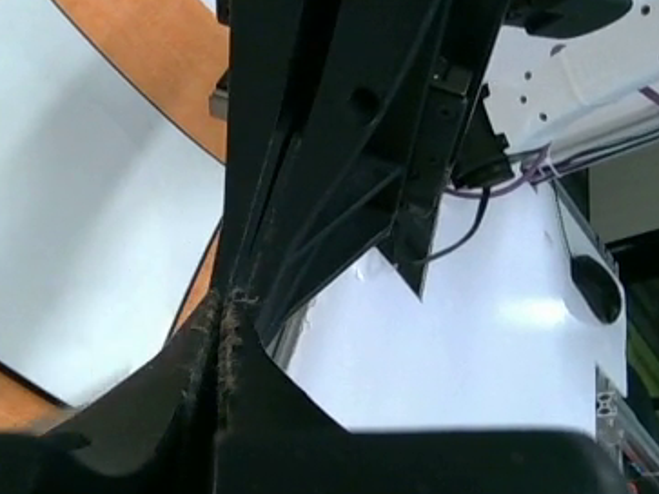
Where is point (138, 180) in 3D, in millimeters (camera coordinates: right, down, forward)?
(-125, -43, 455)

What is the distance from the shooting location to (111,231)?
0.427 meters

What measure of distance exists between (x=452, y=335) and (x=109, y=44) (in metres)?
0.444

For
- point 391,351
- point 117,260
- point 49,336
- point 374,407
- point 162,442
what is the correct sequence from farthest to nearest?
point 391,351 → point 374,407 → point 117,260 → point 49,336 → point 162,442

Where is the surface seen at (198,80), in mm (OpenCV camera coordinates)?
(-102, -129, 542)

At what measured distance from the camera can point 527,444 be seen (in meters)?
0.035

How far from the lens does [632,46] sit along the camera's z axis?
0.525 m

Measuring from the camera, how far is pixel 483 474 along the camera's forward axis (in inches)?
1.33

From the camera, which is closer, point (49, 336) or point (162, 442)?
point (162, 442)

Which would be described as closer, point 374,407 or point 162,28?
point 162,28

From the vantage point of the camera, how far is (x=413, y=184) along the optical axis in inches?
8.37

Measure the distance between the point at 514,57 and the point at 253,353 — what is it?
53.2cm

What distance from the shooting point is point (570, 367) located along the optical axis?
3.113 ft

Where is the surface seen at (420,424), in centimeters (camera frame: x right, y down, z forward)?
(7.9, 15.7, 65.2)

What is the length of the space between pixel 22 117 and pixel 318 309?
0.284 metres

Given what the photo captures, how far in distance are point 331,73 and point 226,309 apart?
6.4 centimetres

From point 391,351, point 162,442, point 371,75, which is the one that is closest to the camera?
point 162,442

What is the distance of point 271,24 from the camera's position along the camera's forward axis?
162 millimetres

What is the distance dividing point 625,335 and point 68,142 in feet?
3.162

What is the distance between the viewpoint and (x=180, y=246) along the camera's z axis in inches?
18.36

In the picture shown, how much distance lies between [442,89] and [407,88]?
0.011m

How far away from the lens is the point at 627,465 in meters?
0.995

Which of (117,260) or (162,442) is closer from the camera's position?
(162,442)
